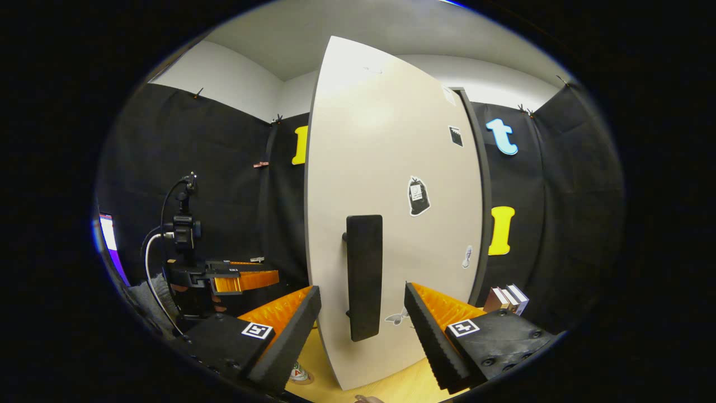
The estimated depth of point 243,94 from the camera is 0.94 m.
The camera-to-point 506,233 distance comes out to 0.68 m.
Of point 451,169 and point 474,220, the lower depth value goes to point 451,169.
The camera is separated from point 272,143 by 1.09 m.
